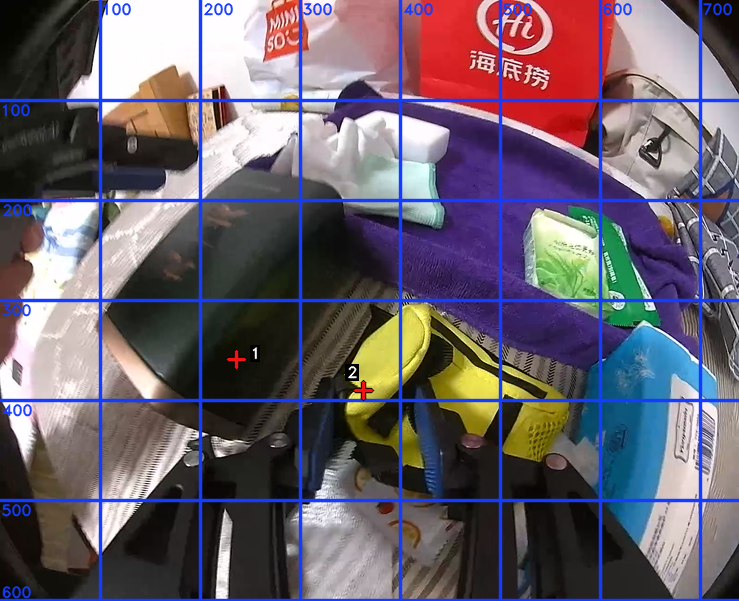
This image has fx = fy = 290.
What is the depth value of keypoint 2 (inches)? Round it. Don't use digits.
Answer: four inches
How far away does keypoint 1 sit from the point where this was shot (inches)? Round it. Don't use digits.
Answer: four inches
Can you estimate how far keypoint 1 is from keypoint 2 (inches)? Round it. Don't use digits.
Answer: two inches
